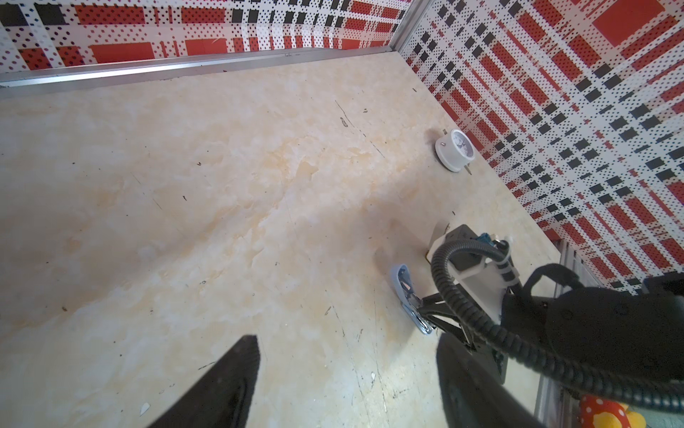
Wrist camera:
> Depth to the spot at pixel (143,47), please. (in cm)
The camera is 34.8cm from the spot at pixel (143,47).
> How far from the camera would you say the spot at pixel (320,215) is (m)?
Somewhere near 0.355m.
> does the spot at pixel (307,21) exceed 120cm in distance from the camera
Nope
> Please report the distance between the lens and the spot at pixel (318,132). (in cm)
About 42.5cm.
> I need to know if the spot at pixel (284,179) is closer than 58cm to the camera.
Yep
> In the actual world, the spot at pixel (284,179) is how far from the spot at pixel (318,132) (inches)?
Looks like 4.7in.
